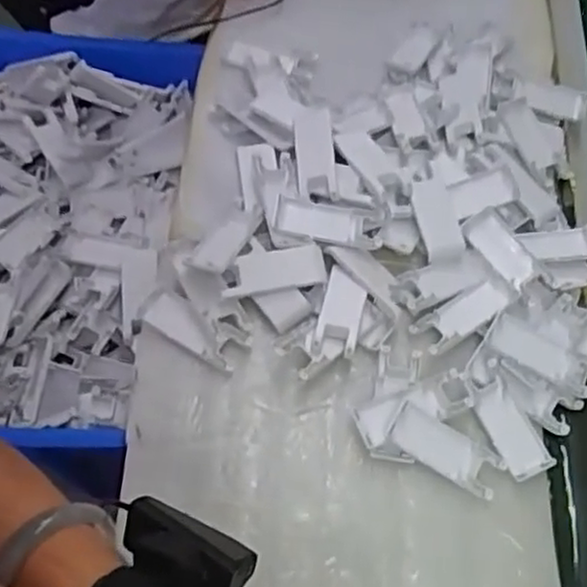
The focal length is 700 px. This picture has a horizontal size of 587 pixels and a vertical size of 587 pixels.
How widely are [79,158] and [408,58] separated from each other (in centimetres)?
41.1

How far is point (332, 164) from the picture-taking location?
697 mm

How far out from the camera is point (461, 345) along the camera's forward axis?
632mm

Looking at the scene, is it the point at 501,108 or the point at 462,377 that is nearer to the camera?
the point at 462,377

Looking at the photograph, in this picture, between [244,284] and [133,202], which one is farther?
[133,202]

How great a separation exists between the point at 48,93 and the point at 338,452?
1.962 ft

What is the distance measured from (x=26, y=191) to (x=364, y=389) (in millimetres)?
515

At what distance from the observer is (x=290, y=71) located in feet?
2.61

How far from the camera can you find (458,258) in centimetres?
67.0

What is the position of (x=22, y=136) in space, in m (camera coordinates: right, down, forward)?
(-0.330, -0.191, 0.889)

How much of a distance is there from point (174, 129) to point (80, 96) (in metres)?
0.12

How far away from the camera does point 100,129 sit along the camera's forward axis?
93.2cm

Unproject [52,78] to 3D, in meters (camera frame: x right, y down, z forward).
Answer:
(-0.297, -0.264, 0.900)

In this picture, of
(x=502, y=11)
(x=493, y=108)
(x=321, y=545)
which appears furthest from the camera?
(x=502, y=11)

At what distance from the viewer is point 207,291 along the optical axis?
2.094 feet

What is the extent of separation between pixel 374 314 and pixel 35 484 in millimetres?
348

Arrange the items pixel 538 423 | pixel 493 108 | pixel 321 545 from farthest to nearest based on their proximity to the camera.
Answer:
1. pixel 493 108
2. pixel 538 423
3. pixel 321 545

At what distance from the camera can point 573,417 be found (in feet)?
2.00

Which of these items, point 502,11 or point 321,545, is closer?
point 321,545

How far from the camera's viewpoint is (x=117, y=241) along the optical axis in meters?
0.79

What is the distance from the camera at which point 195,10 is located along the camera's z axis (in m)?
0.99

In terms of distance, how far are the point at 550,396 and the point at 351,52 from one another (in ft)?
1.47

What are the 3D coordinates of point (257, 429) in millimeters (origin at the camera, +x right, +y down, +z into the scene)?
(-31, 118, 603)
